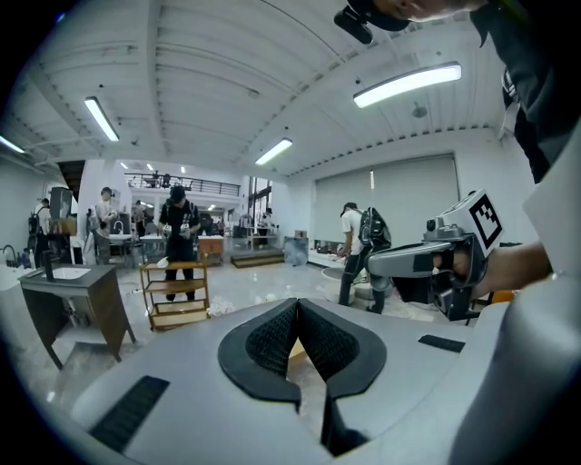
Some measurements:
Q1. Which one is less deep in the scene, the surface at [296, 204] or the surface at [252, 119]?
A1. the surface at [252, 119]

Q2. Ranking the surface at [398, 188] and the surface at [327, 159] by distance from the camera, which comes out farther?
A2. the surface at [327, 159]

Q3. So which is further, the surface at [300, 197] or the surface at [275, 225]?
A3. the surface at [275, 225]

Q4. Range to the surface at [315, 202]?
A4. around 4.03 m

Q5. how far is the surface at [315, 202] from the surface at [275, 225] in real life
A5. around 1.82 m

